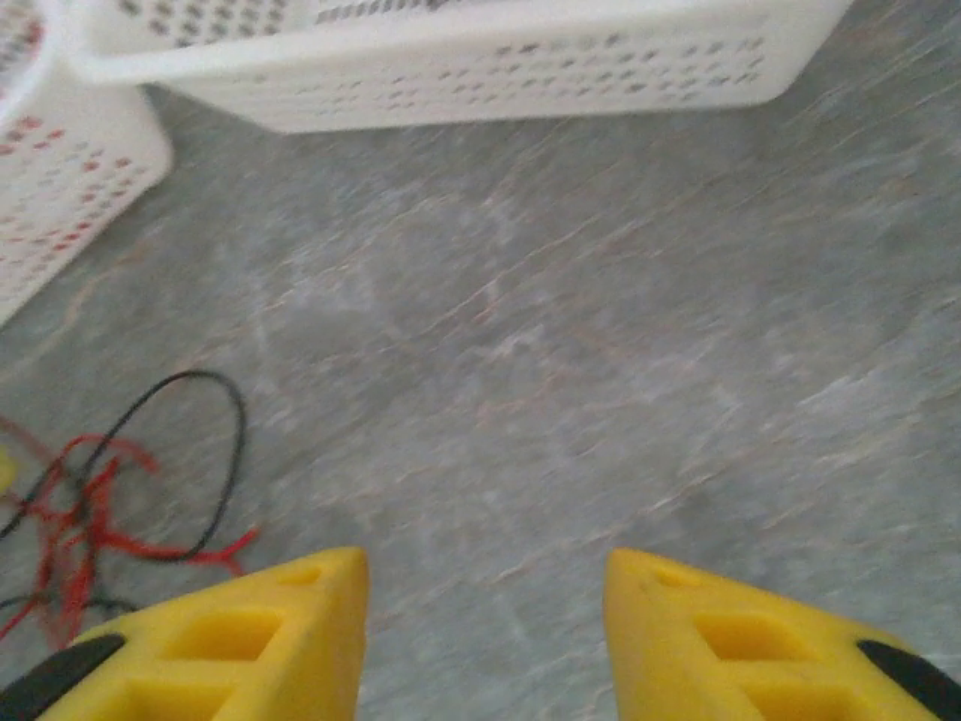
Operator: How far past the fingertips, in the pointing direction, is the white basket seen at (298, 66), in inches? Just the number.
Robot: 6.8
Operator: How far must I translate sideways so my jaws align with the white basket seen at (298, 66), in inches? Just the number. Count right as positive.
Robot: -2.8
Operator: In the camera's picture, would you move the gripper up or down to point at the white basket seen at (298, 66)?
Robot: up
